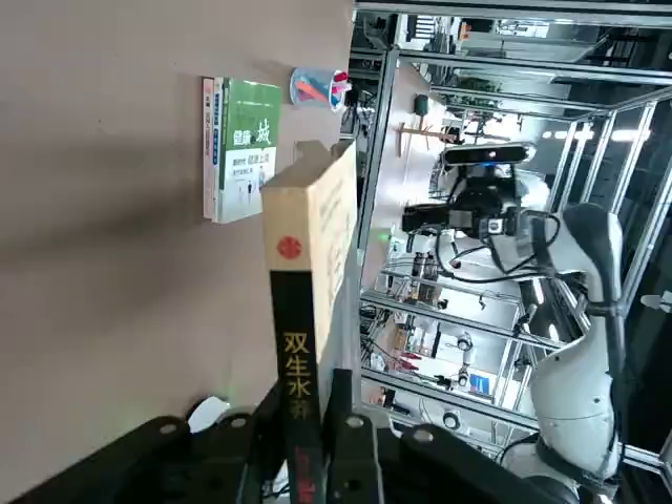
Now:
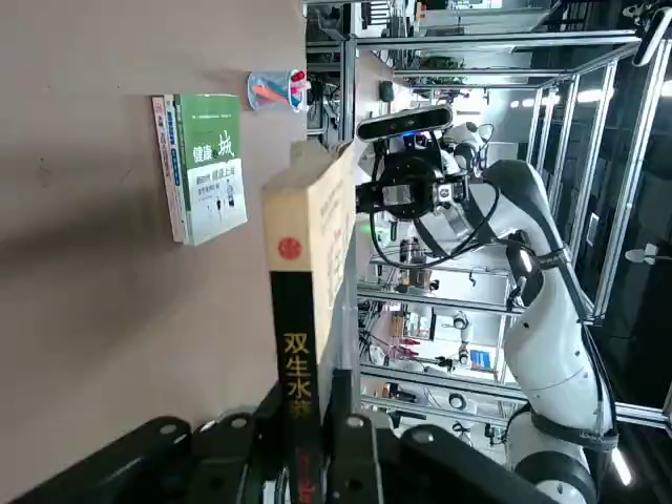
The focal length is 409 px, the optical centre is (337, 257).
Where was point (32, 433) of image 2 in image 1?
[53, 374]
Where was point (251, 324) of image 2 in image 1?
[262, 311]
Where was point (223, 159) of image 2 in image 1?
[259, 145]
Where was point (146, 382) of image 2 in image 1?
[159, 348]
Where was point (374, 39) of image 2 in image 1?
[416, 52]
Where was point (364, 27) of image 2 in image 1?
[408, 40]
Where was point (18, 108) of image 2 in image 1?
[86, 72]
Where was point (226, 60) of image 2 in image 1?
[275, 53]
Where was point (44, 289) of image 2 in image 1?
[83, 242]
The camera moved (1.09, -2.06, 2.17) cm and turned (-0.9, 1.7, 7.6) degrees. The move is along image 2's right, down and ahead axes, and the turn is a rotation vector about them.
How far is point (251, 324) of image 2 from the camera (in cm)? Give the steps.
Same point in image 1: (262, 311)
Lens distortion: small
With the camera's turn undone = (262, 311) rotated by (0.9, -1.7, -7.6) degrees = (257, 315)
Disparity in y = 315 - 324 = -9 px, too small to triangulate
Depth by eye: about 100.4 cm
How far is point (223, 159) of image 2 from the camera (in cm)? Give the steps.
Same point in image 1: (259, 145)
Lens distortion: small
With the camera's turn undone = (259, 145) rotated by (0.9, -1.7, -7.6) degrees = (231, 150)
Disparity in y = 150 - 159 = -9 px, too small to triangulate
Depth by eye: about 72.0 cm
